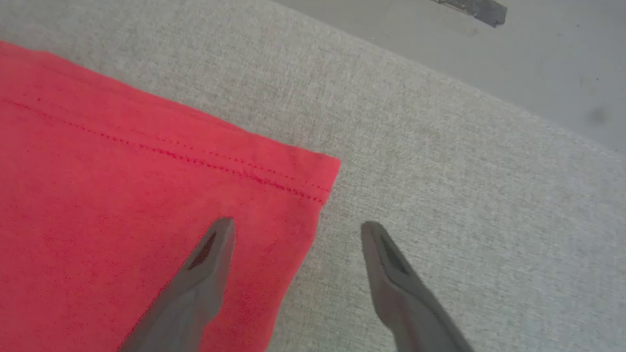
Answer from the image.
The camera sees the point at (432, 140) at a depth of 6.5 inches.
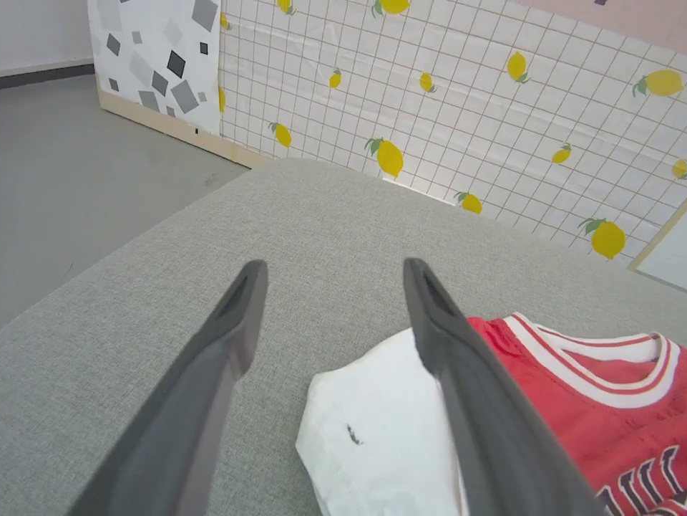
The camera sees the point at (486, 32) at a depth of 29.6 inches.
